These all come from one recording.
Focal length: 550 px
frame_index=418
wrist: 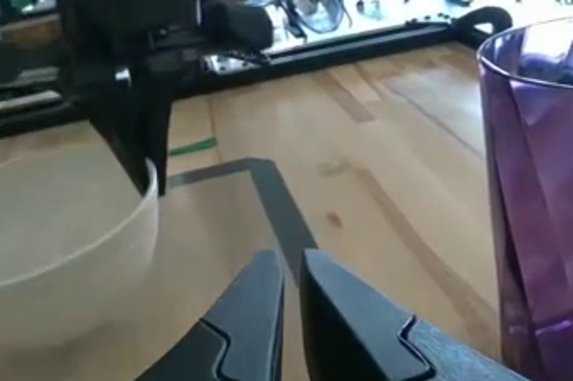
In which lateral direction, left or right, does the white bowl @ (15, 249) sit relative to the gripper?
Left.
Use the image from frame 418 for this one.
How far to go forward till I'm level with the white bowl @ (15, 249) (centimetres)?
About 22.4 cm.
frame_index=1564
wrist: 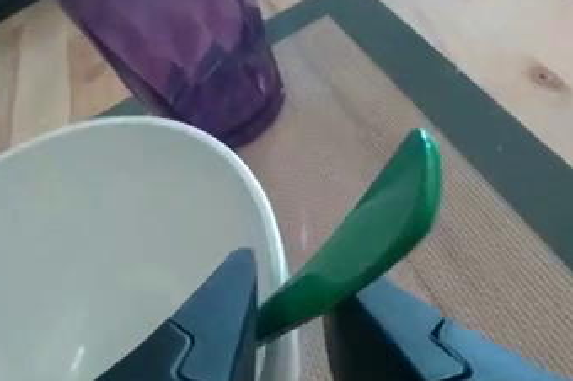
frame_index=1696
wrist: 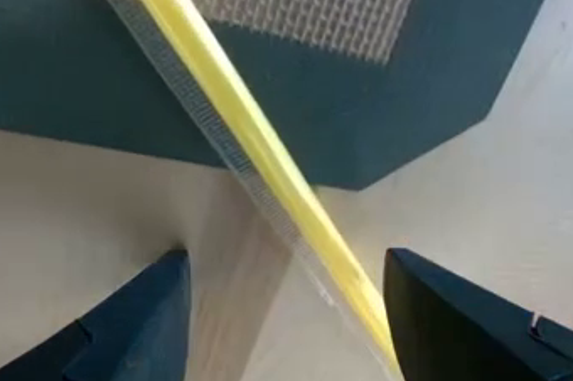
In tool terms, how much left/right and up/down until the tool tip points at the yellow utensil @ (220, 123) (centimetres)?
Left by 1.5 cm; up by 3.2 cm.
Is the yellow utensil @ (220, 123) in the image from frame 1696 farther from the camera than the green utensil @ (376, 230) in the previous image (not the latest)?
Yes.
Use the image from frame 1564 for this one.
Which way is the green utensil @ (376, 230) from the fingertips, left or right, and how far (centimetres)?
Right by 0.7 cm.
